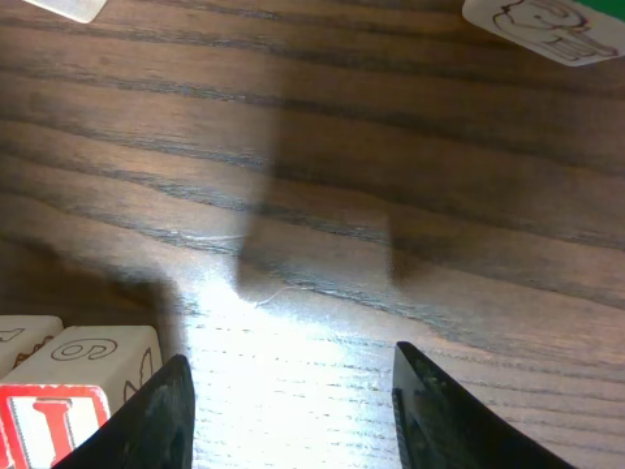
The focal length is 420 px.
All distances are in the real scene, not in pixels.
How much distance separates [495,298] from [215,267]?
76 millimetres

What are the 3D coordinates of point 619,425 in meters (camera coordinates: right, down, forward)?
(0.084, 0.052, 0.122)

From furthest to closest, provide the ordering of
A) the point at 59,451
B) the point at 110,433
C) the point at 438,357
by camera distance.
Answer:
1. the point at 438,357
2. the point at 59,451
3. the point at 110,433

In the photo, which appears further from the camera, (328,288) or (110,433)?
(328,288)

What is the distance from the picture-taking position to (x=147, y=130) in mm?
108

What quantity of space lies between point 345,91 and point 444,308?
62 mm

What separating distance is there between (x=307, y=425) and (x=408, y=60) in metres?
0.105

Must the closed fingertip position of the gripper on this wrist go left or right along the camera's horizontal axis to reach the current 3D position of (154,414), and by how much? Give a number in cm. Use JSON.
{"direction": "left", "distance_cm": 1.9}

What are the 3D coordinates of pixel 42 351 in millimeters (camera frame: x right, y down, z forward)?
(-73, 31, 108)

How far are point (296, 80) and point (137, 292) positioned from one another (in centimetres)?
7.4

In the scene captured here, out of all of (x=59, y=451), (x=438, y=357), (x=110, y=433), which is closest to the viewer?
(x=110, y=433)

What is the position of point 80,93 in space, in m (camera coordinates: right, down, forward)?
(-0.061, -0.037, 0.107)

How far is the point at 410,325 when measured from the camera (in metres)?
0.118

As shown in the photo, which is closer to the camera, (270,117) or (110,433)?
(110,433)

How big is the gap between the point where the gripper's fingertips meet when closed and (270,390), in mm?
34

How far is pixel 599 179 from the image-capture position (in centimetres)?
10.6

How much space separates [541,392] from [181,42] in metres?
0.133

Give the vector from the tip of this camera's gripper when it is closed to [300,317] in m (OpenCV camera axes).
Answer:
(0.004, -0.011, 0.024)

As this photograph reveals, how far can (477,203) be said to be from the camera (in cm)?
10.9

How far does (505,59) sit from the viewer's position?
100mm

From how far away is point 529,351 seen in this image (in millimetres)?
118

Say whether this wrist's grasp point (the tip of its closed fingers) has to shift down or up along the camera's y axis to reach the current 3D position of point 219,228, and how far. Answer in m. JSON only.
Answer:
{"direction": "up", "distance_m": 0.036}

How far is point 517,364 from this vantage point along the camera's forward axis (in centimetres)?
11.9

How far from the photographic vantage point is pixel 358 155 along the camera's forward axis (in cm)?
10.7

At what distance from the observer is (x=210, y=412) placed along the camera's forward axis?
0.129 meters

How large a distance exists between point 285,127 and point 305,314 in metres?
0.051
